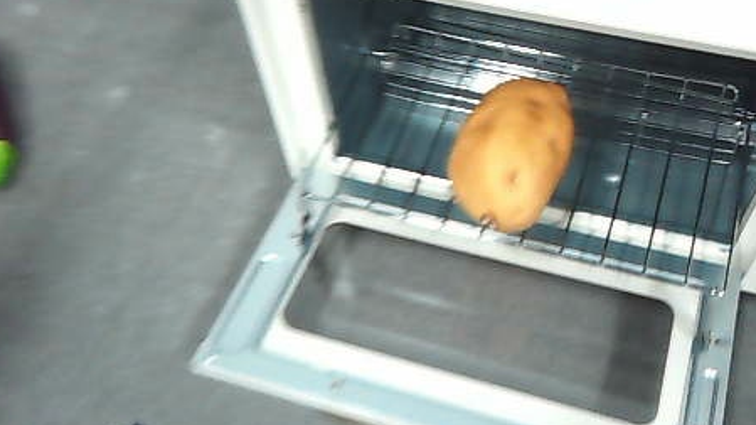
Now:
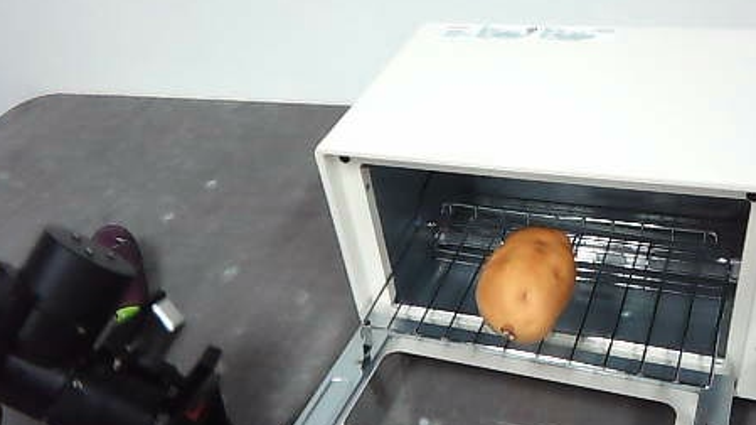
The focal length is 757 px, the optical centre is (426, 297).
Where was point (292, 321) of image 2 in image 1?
[203, 167]
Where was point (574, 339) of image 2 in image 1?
[566, 219]
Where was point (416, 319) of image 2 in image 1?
[365, 181]
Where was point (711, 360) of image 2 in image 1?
[715, 246]
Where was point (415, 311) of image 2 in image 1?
[362, 169]
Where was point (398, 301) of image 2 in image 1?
[340, 153]
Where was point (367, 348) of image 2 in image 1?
[305, 219]
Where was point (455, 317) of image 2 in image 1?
[417, 181]
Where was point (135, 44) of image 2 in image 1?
out of view
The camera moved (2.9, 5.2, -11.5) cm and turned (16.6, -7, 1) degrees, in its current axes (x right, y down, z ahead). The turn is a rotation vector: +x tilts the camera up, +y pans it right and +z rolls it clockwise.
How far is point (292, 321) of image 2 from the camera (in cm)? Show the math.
In image 1: (203, 167)
Lens distortion: small
With the camera's turn undone = (203, 167) rotated by (-16.6, 7, -1) degrees = (302, 392)
Parallax in y = 392 − 321 = 71 px
Pixels from centre = 392 − 297 = 95 px
Depth = (focal length × move down − pixels from centre × move ahead) / parallax = (757 × 5.2 − 95 × (-11.5)) / 71 = (3936.4 − (-1092.5)) / 71 = 5028.9 / 71 = 70.8 cm
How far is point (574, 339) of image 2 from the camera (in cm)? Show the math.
In image 1: (566, 219)
Lens distortion: small
With the camera's turn undone = (566, 219) rotated by (-16.6, 7, -1) degrees = (668, 438)
Parallax in y = 438 − 339 = 99 px
Pixels from centre = 438 − 297 = 141 px
Depth = (focal length × move down − pixels from centre × move ahead) / parallax = (757 × 5.2 − 141 × (-11.5)) / 99 = (3936.4 − (-1621.5)) / 99 = 5557.9 / 99 = 56.1 cm
